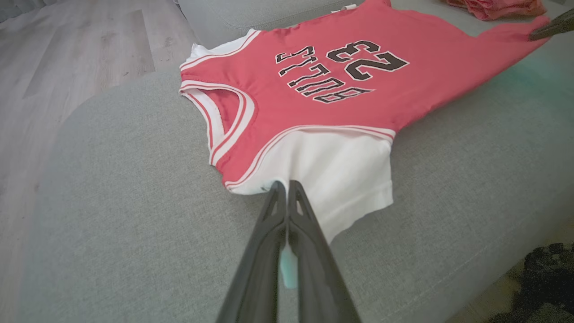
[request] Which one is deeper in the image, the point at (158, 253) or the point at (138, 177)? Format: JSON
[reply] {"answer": "point at (138, 177)"}
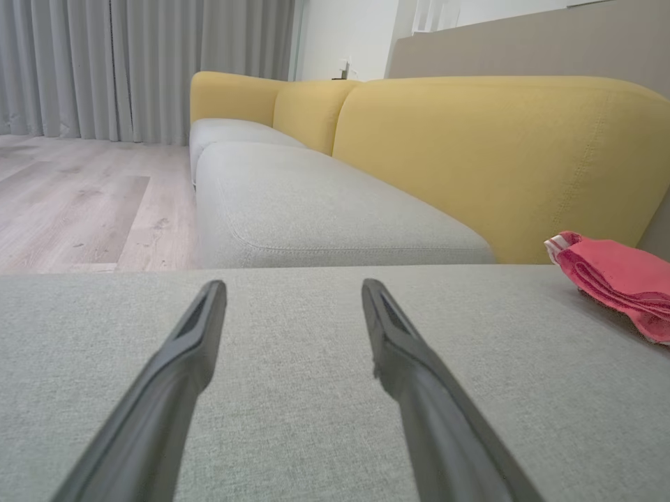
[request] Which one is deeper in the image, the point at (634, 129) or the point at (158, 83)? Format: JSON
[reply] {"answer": "point at (158, 83)"}
